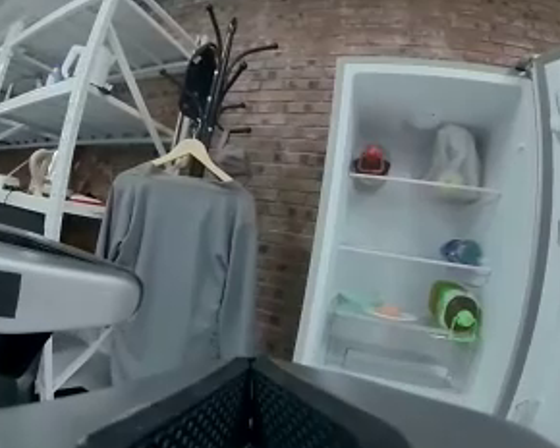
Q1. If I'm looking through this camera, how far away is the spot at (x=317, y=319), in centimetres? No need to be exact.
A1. 64 centimetres

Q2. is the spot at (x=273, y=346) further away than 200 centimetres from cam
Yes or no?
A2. no

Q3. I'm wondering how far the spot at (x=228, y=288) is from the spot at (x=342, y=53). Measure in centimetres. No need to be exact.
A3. 115 centimetres

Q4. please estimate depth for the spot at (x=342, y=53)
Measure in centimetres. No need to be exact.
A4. 124 centimetres

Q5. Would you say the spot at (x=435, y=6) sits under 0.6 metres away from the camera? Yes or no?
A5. no

